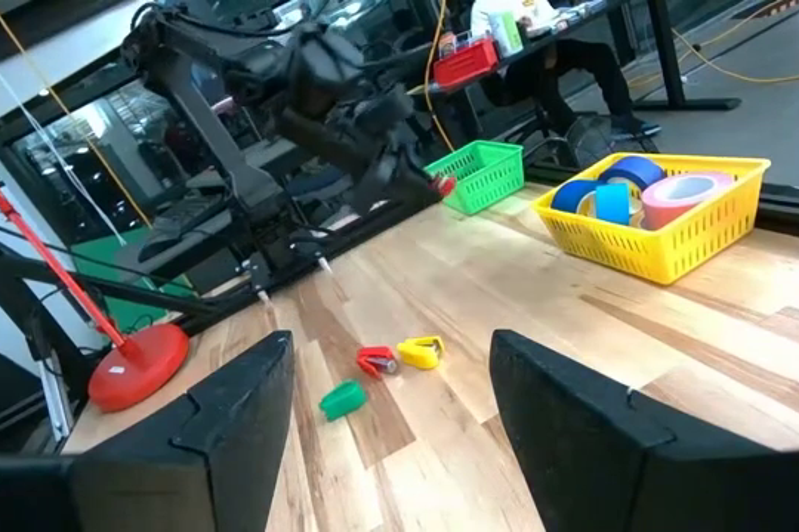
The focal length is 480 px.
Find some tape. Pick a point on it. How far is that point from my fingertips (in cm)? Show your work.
Where the fingertips would meet: at (400, 348), depth: about 10.9 cm
Tape: at (685, 189), depth: about 37.9 cm
Ahead = object depth - fingertip depth = 37.9 - 10.9 = 27.0 cm
Right of the fingertips: about 25.4 cm
Down from the fingertips: about -8.0 cm
Distance = sqrt(ahead^2 + right^2 + down^2) = sqrt(27.0^2 + 25.4^2 + (-8.0)^2) = 37.9 cm
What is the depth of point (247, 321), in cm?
70.2
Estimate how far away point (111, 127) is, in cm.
321.3
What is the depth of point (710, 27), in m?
3.94
